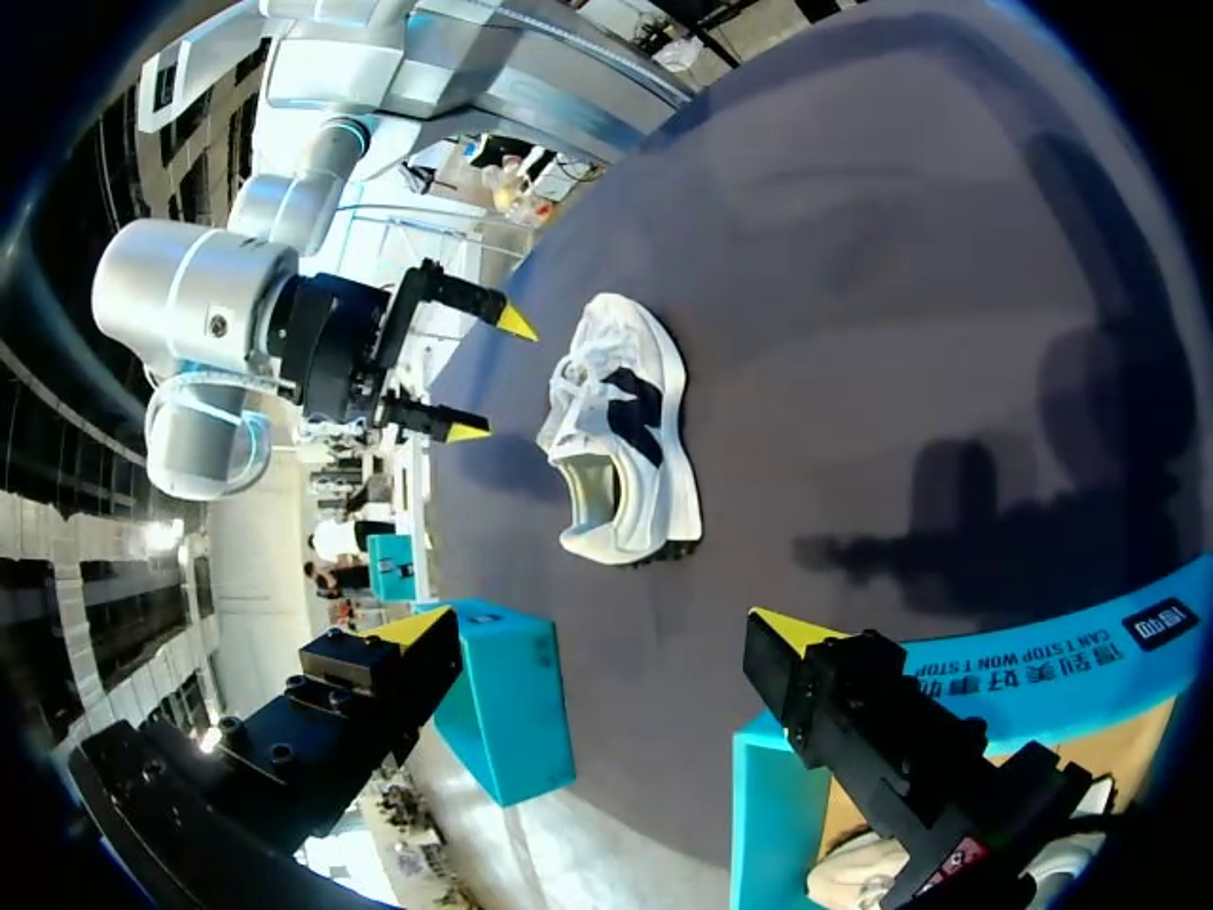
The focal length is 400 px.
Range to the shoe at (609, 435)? Around 338 millimetres.
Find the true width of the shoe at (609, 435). Around 135 millimetres.
